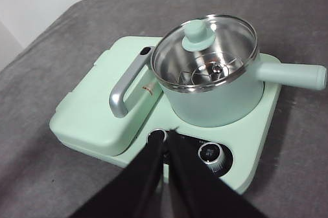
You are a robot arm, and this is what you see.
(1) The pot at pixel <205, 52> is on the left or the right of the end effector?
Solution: right
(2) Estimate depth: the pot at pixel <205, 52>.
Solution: ~41.8 centimetres
